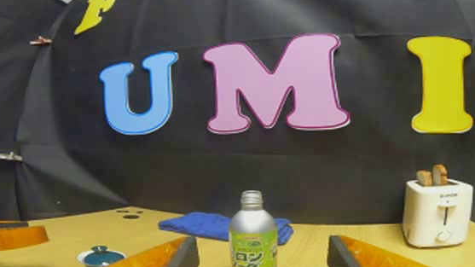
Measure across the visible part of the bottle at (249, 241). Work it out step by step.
Actual span ≈ 6.1 cm
Edges: (229, 241), (276, 241)
Span in pixels = 276 - 229 = 47 px
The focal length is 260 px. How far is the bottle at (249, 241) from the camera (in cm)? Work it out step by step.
Distance = focal length * actual span / span in pixels = 260 * 6.1 / 47 = 33.7 cm
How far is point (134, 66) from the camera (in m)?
0.724
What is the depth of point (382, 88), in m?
0.559
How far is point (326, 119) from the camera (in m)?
0.610
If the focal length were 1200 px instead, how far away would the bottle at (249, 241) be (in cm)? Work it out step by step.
Distance = focal length * actual span / span in pixels = 1200 * 6.1 / 47 = 155.7 cm
